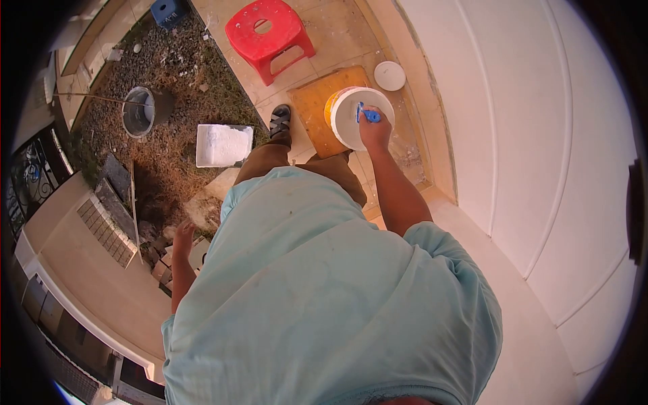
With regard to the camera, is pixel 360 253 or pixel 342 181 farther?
pixel 342 181

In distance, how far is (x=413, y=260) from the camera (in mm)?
191

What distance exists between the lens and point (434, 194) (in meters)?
1.294

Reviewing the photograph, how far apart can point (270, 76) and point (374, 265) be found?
98.2 centimetres

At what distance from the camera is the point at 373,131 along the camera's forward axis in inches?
18.22

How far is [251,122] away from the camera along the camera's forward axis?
1.104 metres

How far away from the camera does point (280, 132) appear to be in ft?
3.468

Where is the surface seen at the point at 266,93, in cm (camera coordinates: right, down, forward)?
(-31.7, -63.1, 96.2)

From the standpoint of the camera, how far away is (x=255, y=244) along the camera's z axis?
0.716ft

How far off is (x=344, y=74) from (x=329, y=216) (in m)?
0.579

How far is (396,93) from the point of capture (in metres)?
1.028

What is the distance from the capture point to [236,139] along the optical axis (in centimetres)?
114.1

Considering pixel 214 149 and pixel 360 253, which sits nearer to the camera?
pixel 360 253

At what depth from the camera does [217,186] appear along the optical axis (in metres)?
1.290

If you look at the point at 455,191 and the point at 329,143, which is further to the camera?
the point at 455,191

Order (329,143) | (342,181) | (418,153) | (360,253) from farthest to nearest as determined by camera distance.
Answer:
1. (418,153)
2. (329,143)
3. (342,181)
4. (360,253)

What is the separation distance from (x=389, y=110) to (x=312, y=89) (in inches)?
10.69

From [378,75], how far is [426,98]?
29.7 cm

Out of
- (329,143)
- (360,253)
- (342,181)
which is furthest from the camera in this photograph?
(329,143)

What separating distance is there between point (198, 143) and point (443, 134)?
1389 mm

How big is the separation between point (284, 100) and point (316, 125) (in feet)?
1.542

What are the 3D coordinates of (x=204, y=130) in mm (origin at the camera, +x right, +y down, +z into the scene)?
(-751, -502, 1066)

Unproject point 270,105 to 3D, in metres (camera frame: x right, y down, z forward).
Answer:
(-0.299, -0.579, 1.005)
